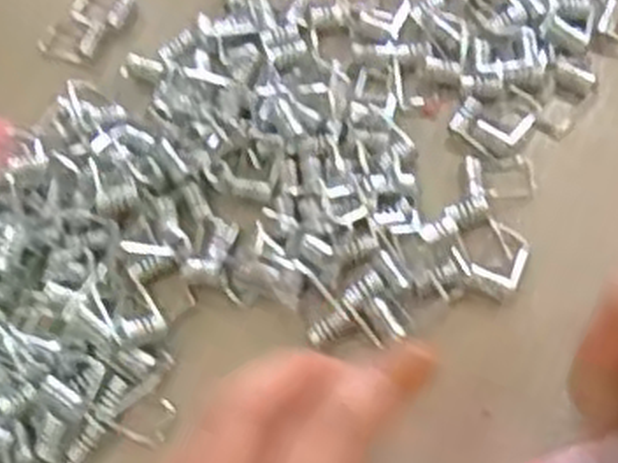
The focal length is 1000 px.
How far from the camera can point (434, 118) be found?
325 mm

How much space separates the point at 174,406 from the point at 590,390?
121 millimetres

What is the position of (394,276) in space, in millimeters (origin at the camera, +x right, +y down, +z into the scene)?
(26, 13, 300)

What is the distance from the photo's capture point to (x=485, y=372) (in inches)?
11.29

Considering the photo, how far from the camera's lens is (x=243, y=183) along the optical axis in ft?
1.06

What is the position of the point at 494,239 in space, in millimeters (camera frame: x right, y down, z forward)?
(57, 2, 304)

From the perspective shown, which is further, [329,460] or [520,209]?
[520,209]

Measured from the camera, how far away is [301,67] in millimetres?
332

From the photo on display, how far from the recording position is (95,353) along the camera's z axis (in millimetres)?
301

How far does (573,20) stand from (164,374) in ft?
0.57

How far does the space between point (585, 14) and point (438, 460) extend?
0.15m

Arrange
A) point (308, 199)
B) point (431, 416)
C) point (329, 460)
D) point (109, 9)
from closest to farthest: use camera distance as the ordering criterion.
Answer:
point (329, 460) < point (431, 416) < point (308, 199) < point (109, 9)

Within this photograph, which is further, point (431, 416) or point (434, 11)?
point (434, 11)

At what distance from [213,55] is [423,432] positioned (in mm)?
146

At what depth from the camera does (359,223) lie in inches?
12.06

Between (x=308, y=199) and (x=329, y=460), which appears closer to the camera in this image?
(x=329, y=460)

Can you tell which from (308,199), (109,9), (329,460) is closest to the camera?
(329,460)

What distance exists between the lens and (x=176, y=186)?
1.061 feet

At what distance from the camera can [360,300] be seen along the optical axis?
298mm

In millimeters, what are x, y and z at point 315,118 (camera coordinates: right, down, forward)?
(2, -37, 326)

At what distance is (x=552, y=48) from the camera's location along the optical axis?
323mm

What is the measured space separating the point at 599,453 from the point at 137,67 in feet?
0.66

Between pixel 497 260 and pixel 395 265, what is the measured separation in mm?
31
